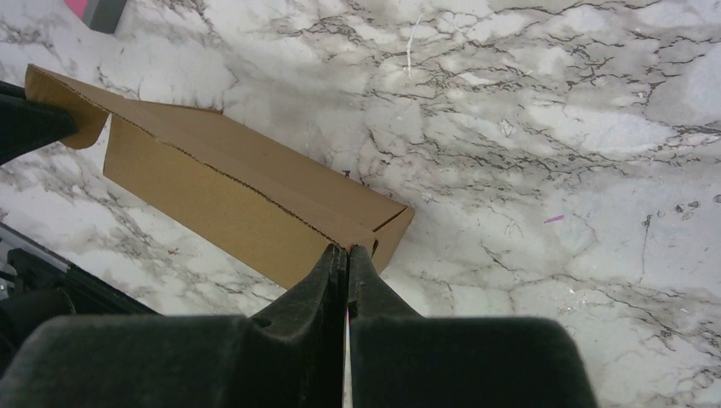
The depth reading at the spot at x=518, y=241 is 24.5 cm.
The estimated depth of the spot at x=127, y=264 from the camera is 38.1 cm.
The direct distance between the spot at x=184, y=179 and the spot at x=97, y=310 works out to 30.7 cm.
